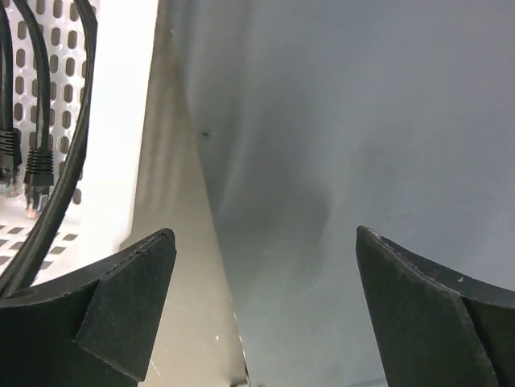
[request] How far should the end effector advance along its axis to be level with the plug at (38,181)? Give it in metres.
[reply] About 0.038m, forward only.
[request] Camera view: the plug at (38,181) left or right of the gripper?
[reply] From what I can see, left.
